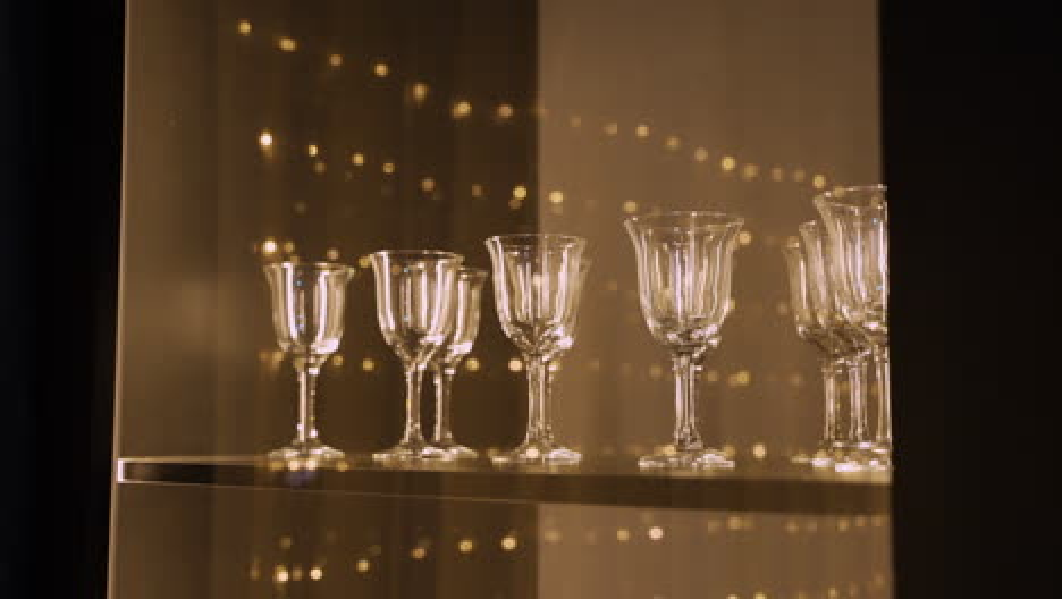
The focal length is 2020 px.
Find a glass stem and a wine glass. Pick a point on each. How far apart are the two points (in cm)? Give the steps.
Glass stem: pixel (883, 395), depth ≈ 117.8 cm
Wine glass: pixel (863, 282), depth ≈ 111.2 cm
Gap across the image ≈ 6.9 cm
Depth gap = 117.8 - 111.2 = 6.6 cm
Total distance = √(gap across the image² + depth gap²) = √(6.9² + 6.6²) = 9.5 cm
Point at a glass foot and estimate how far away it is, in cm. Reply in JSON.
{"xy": [538, 454], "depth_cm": 124.1}
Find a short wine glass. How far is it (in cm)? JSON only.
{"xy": [686, 311], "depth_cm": 118.1}
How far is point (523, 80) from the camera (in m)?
1.43
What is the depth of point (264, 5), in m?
1.42
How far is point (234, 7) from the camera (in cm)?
140.8
